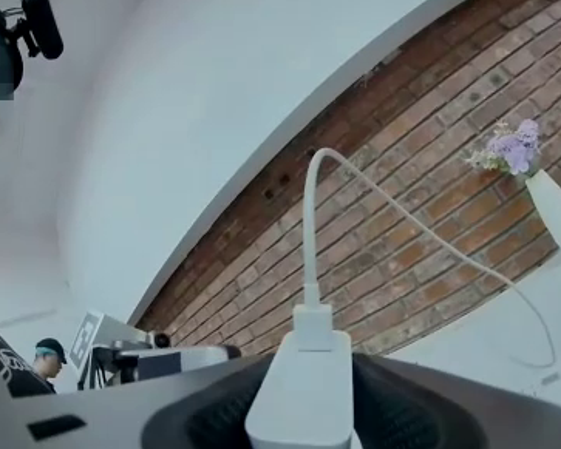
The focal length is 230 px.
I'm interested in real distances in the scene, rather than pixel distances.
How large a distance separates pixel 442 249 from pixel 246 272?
65.4 cm

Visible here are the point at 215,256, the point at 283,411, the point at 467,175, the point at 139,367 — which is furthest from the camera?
the point at 215,256

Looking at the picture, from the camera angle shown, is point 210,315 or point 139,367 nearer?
point 139,367

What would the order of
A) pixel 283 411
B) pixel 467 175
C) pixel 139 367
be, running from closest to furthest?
pixel 283 411
pixel 139 367
pixel 467 175

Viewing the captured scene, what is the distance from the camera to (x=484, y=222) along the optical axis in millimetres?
452

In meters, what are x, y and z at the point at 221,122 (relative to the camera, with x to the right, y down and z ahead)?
(-0.186, -0.316, 0.704)

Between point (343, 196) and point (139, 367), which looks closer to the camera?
point (139, 367)

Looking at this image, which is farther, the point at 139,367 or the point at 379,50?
the point at 379,50

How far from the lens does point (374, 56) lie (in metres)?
0.513

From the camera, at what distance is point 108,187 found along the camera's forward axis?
119.0 cm

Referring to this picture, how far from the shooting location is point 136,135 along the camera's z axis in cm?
100.0

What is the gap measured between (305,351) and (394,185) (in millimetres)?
583

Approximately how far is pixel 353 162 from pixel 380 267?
0.308 metres

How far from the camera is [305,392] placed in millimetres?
75

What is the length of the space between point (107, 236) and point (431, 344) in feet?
5.237

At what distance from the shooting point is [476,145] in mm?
457

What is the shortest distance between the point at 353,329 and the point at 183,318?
0.865m

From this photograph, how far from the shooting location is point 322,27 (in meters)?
0.519

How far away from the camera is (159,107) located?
0.896 m

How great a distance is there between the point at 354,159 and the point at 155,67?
1.004 meters

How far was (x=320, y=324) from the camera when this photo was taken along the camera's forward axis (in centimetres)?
10.1

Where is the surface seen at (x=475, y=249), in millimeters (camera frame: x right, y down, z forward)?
(483, 56, 465)

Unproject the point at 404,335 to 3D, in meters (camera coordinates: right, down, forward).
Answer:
(0.345, 0.316, 0.563)
